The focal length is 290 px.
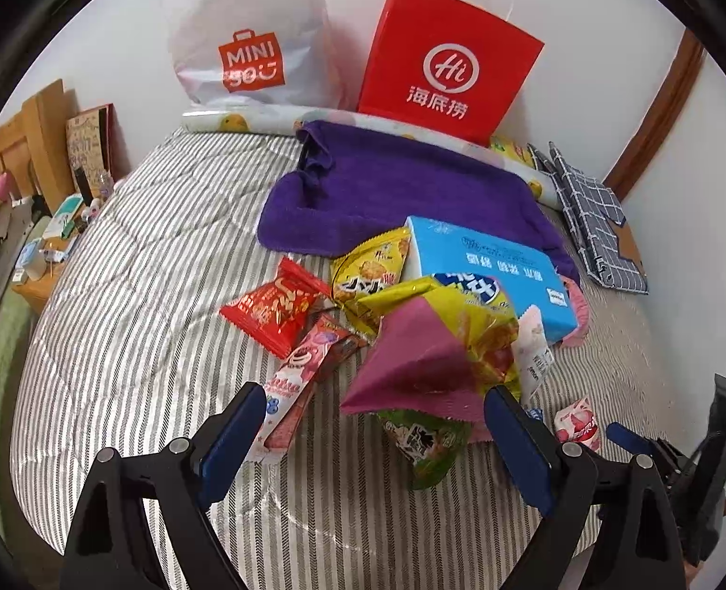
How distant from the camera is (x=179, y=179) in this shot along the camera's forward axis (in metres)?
0.273

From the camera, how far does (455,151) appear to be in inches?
15.08

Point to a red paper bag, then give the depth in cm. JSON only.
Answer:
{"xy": [445, 66], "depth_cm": 31.8}

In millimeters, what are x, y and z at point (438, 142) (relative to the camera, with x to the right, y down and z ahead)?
(109, -226, 377)

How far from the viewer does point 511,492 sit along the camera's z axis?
0.521ft

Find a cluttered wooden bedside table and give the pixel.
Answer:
[52,236]

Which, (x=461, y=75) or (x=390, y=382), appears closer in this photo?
(x=390, y=382)

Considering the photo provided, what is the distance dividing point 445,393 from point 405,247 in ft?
0.382

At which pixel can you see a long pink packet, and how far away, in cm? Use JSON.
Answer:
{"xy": [303, 364], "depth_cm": 15.8}

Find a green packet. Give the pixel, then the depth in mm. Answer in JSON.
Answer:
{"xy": [426, 449], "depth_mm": 132}

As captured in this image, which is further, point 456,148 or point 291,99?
point 456,148

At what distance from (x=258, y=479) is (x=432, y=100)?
501mm

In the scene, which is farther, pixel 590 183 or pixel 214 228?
pixel 590 183

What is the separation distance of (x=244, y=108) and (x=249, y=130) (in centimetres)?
3.5

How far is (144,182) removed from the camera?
0.258 metres

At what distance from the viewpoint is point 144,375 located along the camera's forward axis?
0.151m

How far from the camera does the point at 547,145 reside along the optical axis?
0.513m

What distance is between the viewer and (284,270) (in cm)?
21.2

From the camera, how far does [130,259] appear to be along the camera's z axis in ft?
0.655

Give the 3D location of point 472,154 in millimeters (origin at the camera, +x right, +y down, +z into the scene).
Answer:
(165, -218, 388)

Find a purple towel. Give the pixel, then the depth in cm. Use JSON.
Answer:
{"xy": [393, 189], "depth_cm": 33.5}

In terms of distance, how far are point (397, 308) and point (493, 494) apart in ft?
0.515

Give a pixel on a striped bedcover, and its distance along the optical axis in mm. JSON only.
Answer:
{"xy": [156, 293], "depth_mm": 190}
